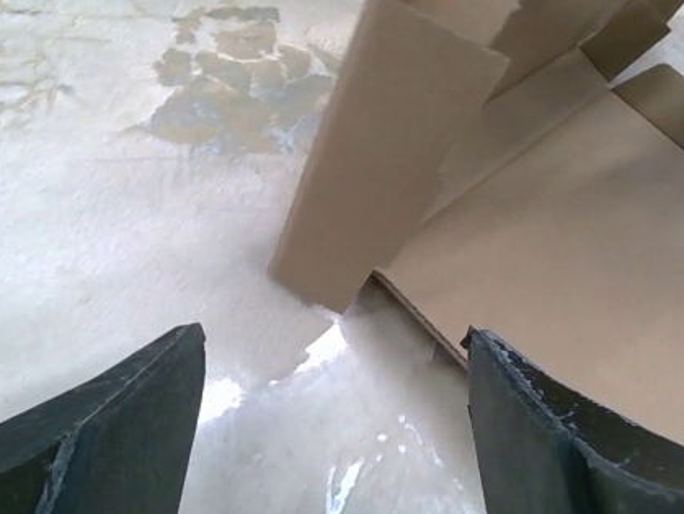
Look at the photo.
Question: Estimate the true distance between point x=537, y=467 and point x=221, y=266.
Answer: 15.3 centimetres.

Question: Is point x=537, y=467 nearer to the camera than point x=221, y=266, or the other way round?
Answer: Point x=537, y=467.

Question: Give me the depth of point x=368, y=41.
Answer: 13.9 centimetres.

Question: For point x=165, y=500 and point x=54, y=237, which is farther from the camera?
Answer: Point x=54, y=237.

